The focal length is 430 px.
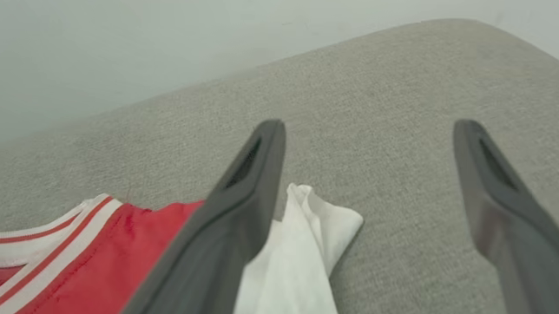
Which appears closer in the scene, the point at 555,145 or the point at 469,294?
the point at 469,294

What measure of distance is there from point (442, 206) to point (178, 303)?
183 mm

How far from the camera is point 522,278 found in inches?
2.66

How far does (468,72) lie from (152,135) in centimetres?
26.3

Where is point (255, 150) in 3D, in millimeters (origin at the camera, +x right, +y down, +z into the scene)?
(-5, -2, 98)

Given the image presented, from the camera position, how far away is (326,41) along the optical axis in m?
0.624

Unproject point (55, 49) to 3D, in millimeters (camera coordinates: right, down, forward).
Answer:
(-284, -140, 589)

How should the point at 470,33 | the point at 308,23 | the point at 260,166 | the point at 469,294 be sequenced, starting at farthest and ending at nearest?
the point at 308,23 → the point at 470,33 → the point at 469,294 → the point at 260,166

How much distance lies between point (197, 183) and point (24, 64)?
16.86 inches

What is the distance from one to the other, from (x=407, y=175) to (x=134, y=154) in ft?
0.698

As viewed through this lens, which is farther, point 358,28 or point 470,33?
point 358,28

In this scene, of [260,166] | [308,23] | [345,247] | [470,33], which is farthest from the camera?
[308,23]

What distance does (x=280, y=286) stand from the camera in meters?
0.190

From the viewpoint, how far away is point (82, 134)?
41.3 centimetres

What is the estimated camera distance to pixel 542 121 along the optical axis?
254 millimetres

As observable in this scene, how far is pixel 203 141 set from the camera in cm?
33.6

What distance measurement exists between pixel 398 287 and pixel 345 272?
2.7 cm

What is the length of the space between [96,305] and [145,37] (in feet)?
1.443

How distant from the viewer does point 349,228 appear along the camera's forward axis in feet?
0.735

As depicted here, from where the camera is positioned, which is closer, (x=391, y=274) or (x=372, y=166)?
(x=391, y=274)

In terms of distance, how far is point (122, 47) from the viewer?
597mm

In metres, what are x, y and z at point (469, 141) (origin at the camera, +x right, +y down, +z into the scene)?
(0.044, -0.003, 0.093)

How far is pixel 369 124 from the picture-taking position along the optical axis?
29.6 cm
